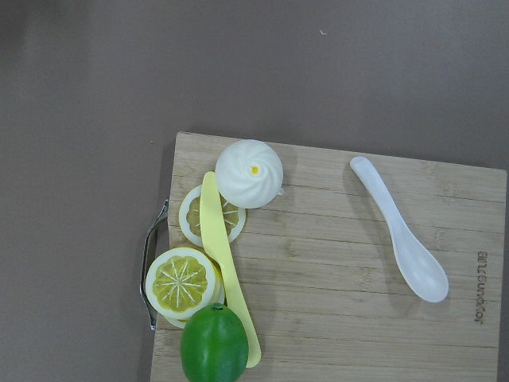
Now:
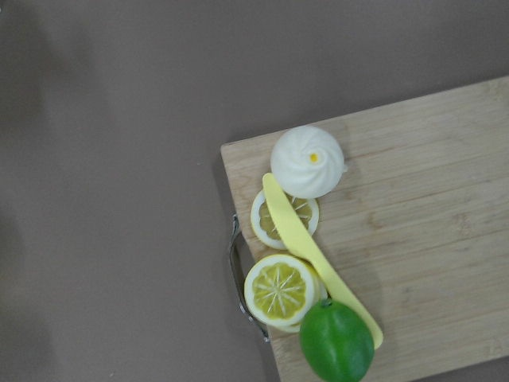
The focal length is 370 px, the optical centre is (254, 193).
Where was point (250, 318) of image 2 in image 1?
[144, 302]
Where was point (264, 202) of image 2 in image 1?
[198, 197]
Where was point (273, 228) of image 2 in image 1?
[198, 224]
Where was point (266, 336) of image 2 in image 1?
[153, 324]
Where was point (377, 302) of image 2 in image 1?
[268, 323]
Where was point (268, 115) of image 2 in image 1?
[230, 120]
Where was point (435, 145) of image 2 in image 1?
[365, 200]
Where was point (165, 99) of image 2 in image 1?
[140, 69]
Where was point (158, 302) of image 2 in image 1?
[60, 257]
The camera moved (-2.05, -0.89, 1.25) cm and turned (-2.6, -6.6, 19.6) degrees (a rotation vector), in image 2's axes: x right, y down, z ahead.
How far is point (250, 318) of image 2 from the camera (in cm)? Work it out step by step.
Match in image 1: (144, 302)
Lens distortion: small
Without the rotation = (144, 302) rotated by (2.6, 6.6, -19.6) degrees = (228, 305)
Disparity in x = 228 - 250 = -22 px
Pixels from centre = 228 - 254 = -26 px
Depth = (focal length * move right - pixels from centre * move ahead) / disparity = (370 * (-2.05) - (-26) * 1.25) / (-22) = (-758.5 - (-32.5)) / (-22) = -726 / (-22) = 33.0 cm
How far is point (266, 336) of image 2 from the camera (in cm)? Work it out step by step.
Match in image 1: (153, 324)
Lens distortion: small
Without the rotation = (153, 324) rotated by (2.6, 6.6, -19.6) degrees = (243, 322)
Disparity in x = 243 - 266 = -23 px
Pixels from centre = 243 - 254 = -11 px
Depth = (focal length * move right - pixels from centre * move ahead) / disparity = (370 * (-2.05) - (-11) * 1.25) / (-23) = (-758.5 - (-13.75)) / (-23) = -744.75 / (-23) = 32.4 cm
